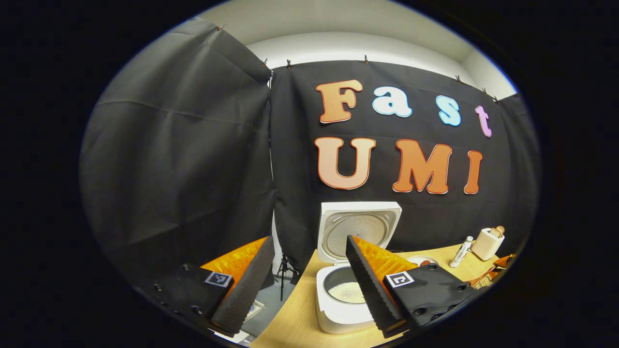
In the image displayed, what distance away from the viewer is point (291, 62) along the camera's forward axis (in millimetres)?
865

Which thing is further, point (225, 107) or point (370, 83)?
point (370, 83)

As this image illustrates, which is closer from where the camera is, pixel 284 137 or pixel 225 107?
pixel 225 107

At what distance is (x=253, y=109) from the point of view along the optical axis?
2.430 ft

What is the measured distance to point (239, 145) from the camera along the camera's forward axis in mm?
655

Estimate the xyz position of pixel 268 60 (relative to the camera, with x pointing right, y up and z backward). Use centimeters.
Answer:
(-32.7, 101.2, -85.3)

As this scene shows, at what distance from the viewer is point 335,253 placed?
42.7 centimetres

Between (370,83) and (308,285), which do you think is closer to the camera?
(308,285)

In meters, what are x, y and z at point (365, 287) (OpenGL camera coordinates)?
(0.039, -0.090, -0.076)

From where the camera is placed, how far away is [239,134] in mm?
646

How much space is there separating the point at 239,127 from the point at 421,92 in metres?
1.074

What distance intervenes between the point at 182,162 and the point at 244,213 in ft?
1.428

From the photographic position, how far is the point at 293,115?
89.9 centimetres

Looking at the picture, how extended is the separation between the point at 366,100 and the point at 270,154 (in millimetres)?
694

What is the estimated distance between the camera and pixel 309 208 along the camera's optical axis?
0.944 m

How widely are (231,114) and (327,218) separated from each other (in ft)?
2.076

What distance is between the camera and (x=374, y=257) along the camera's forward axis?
9.8cm

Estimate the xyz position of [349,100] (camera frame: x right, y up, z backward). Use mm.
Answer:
(230, 488, -780)

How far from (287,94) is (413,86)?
83.5 centimetres

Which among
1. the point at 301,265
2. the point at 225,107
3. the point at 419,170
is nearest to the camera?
the point at 225,107

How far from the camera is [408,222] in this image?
2.355 feet

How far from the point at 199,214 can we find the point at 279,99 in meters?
0.884

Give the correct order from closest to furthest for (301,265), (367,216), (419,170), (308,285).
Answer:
(367,216) < (308,285) < (419,170) < (301,265)
